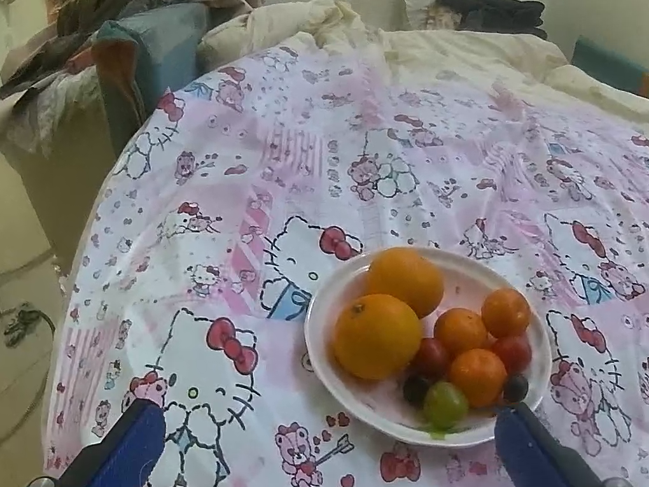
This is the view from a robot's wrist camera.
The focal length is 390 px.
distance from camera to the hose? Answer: About 83.0 centimeters.
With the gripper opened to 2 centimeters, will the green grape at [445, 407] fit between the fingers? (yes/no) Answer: No.
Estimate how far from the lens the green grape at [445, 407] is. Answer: About 24.4 centimeters.
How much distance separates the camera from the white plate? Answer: About 26.3 centimeters.
